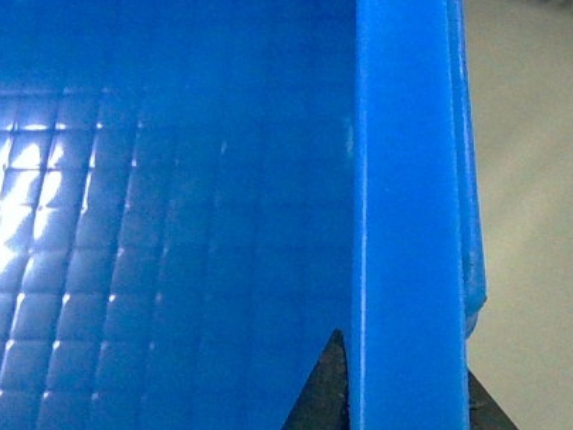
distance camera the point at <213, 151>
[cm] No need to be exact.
27 centimeters
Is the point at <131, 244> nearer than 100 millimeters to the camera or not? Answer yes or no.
no
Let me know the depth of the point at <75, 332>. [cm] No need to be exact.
25 centimeters
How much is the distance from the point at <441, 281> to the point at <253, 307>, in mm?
171 millimeters
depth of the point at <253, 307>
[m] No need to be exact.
0.24 meters
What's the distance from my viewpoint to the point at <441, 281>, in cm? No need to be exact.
8 centimeters
